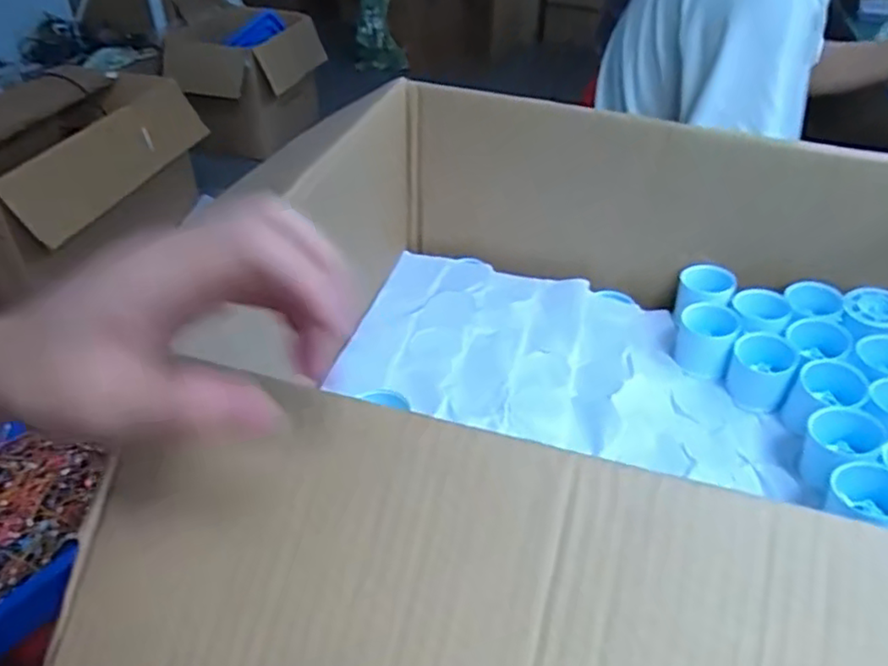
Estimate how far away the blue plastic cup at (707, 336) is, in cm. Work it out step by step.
Endpoints: (718, 304), (688, 374)
Physical span ≈ 7.3 cm
Span in the image = sqrt((718 - 688)^2 + (374 - 304)^2) = 76 px
Focal length ≈ 650 px
Distance from the camera = focal length * physical span / span in the image = 650 * 7.3 / 76 = 62.4 cm
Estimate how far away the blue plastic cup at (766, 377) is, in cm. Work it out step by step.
Endpoints: (771, 333), (749, 411)
Physical span ≈ 7.4 cm
Span in the image = sqrt((771 - 749)^2 + (411 - 333)^2) = 81 px
Distance from the camera = focal length * physical span / span in the image = 650 * 7.4 / 81 = 59.4 cm
